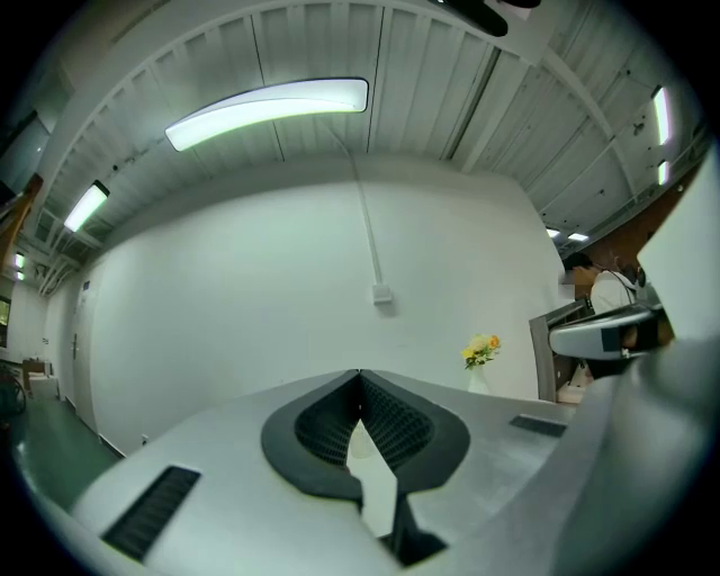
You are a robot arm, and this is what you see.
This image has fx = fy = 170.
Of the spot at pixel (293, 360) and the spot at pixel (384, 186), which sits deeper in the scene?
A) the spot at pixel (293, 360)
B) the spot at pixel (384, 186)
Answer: B
